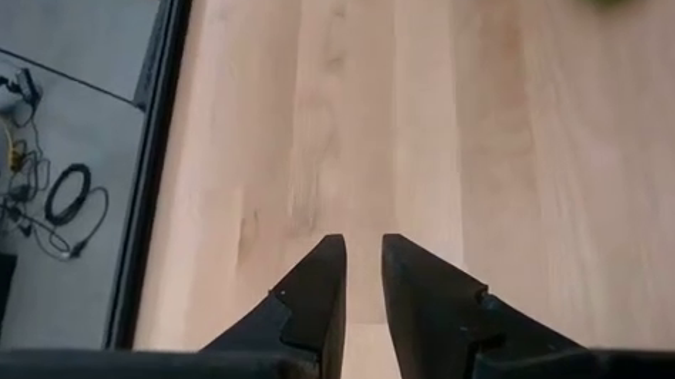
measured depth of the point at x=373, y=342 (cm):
31.0
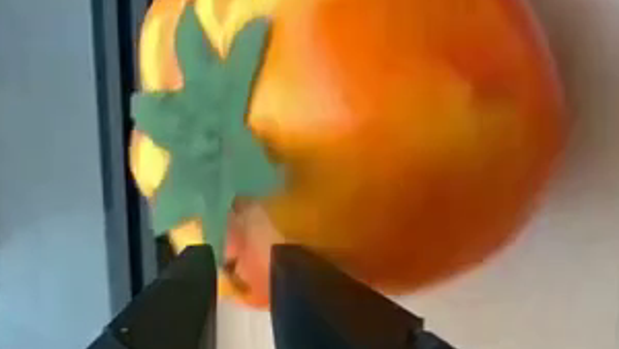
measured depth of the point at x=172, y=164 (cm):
11.4
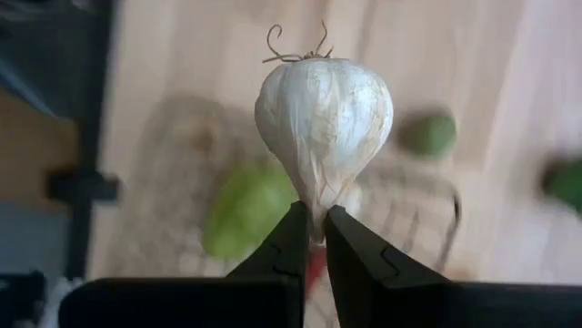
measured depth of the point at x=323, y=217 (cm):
10.1
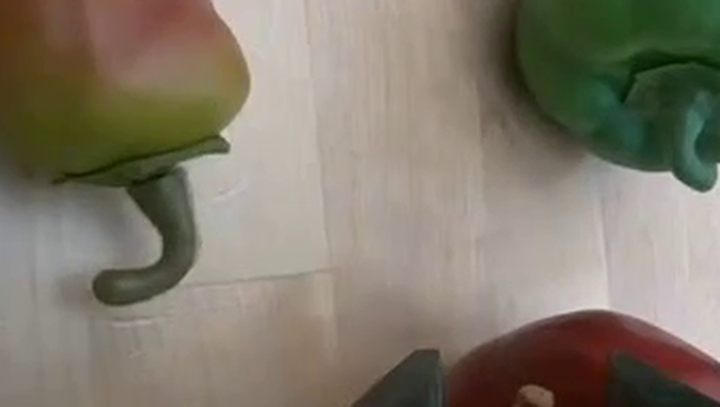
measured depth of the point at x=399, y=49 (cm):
16.3
